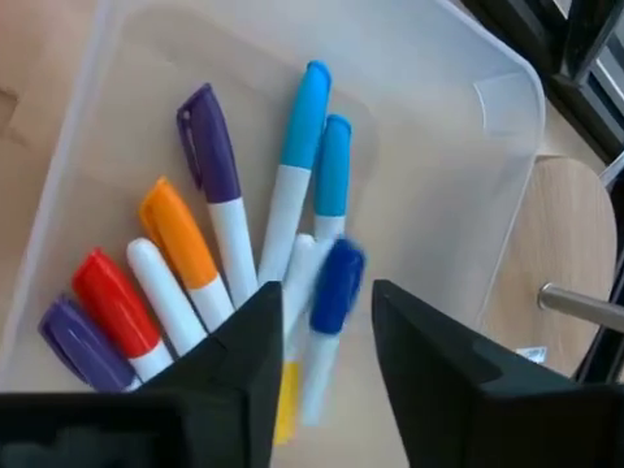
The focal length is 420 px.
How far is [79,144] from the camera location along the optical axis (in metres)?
0.13

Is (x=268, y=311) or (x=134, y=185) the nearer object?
(x=268, y=311)

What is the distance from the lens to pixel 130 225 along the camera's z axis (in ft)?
0.46

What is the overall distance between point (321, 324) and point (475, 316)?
0.07 metres

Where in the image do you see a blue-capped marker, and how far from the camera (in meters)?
(328, 319), 0.164 meters

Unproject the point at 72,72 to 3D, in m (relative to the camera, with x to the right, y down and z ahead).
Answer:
(-0.072, -0.048, 0.123)

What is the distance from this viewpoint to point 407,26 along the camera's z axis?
0.594 feet

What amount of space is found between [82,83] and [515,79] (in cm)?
13.4

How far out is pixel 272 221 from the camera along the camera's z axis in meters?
0.16

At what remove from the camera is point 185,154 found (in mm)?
144

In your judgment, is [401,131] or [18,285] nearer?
[18,285]

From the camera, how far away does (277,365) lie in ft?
0.29

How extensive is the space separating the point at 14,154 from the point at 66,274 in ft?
0.13

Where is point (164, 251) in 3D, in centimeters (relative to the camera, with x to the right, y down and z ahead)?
(-5.0, 0.6, 14.1)

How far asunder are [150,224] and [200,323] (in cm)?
3.9

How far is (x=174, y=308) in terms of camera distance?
14.1 centimetres

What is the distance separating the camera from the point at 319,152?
0.529 ft

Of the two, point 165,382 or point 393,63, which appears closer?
point 165,382

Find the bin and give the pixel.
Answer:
(493, 169)
